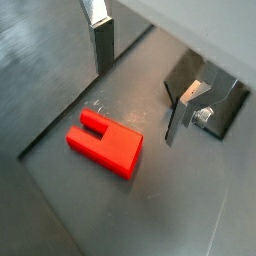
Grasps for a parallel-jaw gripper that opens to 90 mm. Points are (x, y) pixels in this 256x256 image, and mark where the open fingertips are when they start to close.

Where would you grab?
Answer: [[92, 171], [116, 121]]

